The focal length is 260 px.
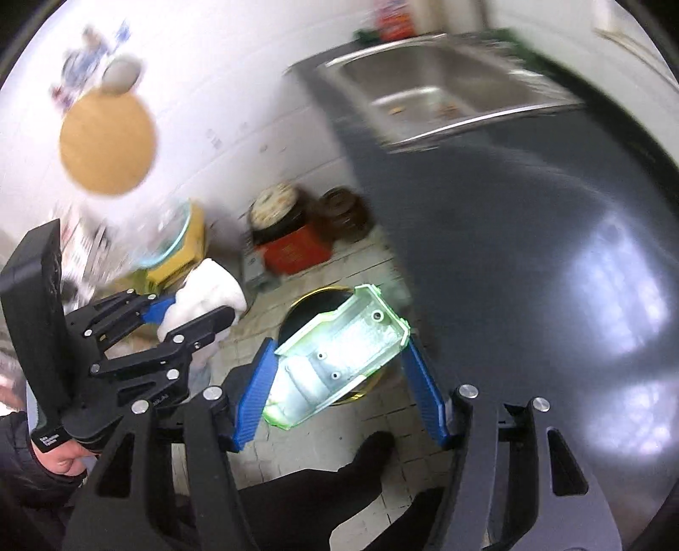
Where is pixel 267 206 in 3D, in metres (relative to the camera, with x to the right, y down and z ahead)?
(-0.288, -0.279, 0.957)

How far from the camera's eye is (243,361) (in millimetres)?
1102

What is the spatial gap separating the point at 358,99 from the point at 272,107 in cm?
57.7

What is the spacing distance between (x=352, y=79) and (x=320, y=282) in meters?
0.834

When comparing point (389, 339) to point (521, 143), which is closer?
point (389, 339)

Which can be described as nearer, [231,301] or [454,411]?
[454,411]

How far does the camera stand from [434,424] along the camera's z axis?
0.225 feet

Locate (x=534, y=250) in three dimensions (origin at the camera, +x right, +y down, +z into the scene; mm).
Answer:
(175, -25, 187)

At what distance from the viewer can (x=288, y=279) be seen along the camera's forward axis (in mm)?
1215

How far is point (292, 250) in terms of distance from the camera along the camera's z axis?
105.0 centimetres

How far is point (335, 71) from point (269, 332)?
1030mm

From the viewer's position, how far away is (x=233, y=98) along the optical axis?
2.230 feet

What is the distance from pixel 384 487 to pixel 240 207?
1311 millimetres

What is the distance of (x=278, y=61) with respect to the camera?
2.006 ft

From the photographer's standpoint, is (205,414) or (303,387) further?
(303,387)

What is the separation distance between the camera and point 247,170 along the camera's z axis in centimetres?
96.0

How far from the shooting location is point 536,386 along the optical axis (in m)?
0.146

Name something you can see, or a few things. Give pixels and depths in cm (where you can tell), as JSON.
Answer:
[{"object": "steel sink", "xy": [437, 93], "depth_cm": 55.6}, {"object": "red box", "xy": [293, 250], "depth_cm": 105.4}, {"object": "dark countertop", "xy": [531, 254], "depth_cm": 18.7}, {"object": "green-edged clear plastic casing", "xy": [340, 360]}]
